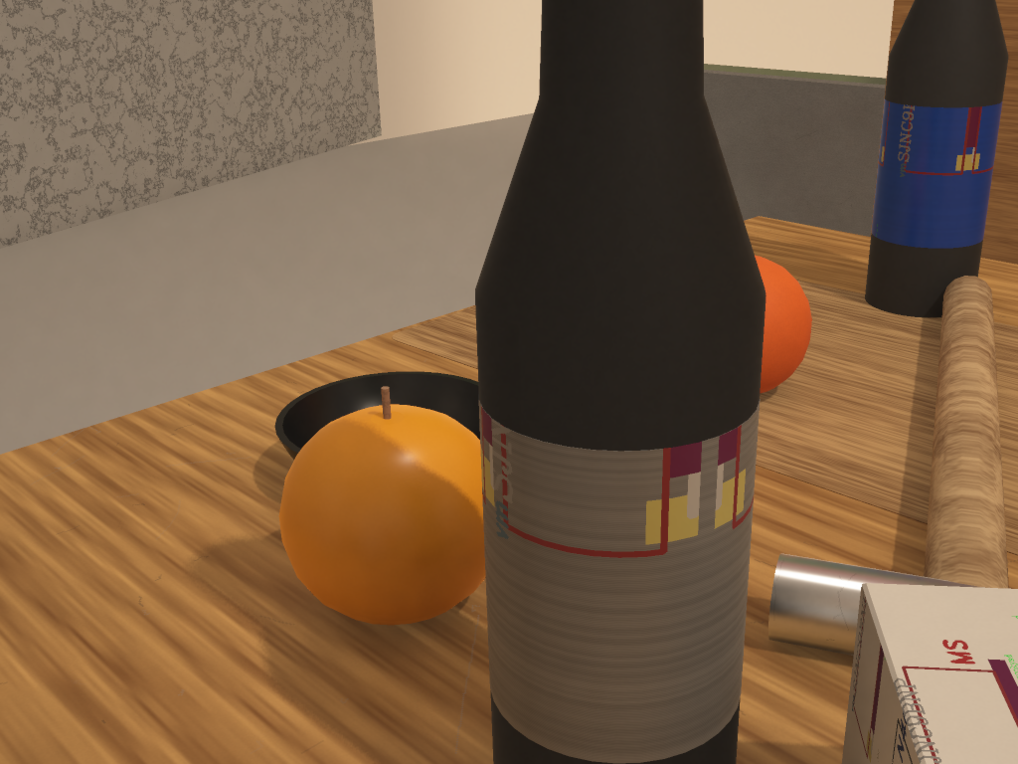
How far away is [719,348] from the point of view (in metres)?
0.210

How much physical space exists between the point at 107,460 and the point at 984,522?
34.9 centimetres

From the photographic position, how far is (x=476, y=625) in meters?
0.359

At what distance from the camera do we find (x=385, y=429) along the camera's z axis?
34.1 centimetres

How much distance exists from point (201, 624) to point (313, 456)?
0.073 meters

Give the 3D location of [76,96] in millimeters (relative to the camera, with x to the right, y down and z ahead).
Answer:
(-1604, -1055, 4115)

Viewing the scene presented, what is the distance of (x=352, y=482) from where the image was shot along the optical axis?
32.8 cm

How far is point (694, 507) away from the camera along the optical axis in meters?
0.220

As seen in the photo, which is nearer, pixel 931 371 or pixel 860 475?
pixel 860 475

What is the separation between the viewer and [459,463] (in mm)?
338

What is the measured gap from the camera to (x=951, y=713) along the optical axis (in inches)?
8.11

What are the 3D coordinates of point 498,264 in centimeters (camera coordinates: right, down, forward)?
(-0.2, -2.3, 21.9)

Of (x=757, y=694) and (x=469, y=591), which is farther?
(x=469, y=591)

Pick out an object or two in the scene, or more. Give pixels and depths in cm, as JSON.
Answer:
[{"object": "hammer", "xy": [956, 493], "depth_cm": 38.0}]

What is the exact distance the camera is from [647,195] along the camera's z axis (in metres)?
0.203

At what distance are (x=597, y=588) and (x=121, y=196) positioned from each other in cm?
450.2

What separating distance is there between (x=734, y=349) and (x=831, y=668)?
16.1 cm

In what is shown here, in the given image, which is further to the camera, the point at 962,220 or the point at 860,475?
the point at 962,220
